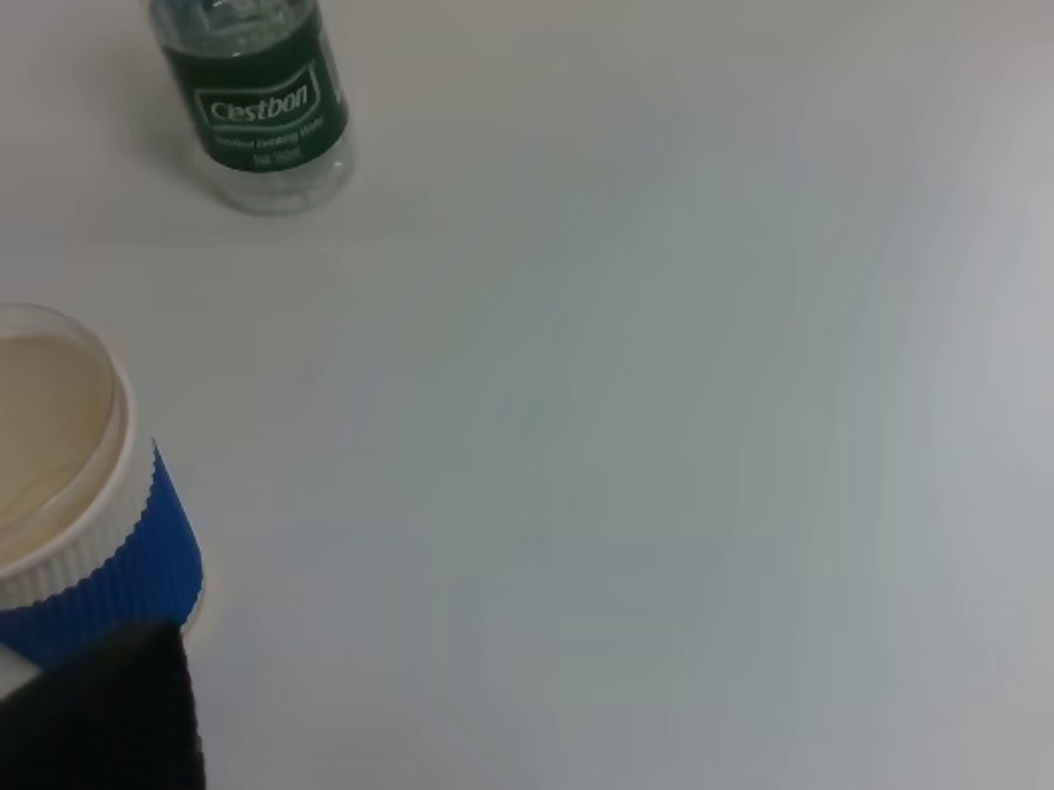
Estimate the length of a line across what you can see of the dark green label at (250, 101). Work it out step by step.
Actual size ≈ 5.0 cm
Opposite edges: (194, 118), (335, 77)
Size in the image = sqrt((335 - 194)^2 + (118 - 77)^2) = 147 px
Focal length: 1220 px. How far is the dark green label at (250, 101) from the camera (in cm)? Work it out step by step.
Distance from the camera = focal length * actual size / size in the image = 1220 * 5.0 / 147 = 41.5 cm
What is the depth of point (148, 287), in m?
0.425
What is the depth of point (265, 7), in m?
0.404
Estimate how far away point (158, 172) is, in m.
0.460
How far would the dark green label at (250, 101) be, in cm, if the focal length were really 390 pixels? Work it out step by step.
Distance from the camera = focal length * actual size / size in the image = 390 * 5.0 / 147 = 13.3 cm
